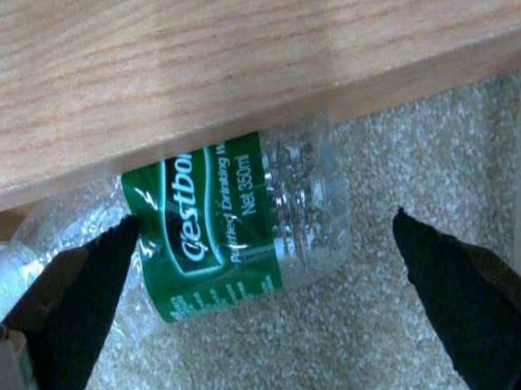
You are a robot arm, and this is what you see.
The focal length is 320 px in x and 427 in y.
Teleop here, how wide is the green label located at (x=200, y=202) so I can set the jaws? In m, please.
0.051m

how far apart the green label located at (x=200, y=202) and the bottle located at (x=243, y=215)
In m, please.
0.016m

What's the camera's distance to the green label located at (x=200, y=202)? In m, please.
0.115m

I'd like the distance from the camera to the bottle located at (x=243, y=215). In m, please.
0.114m

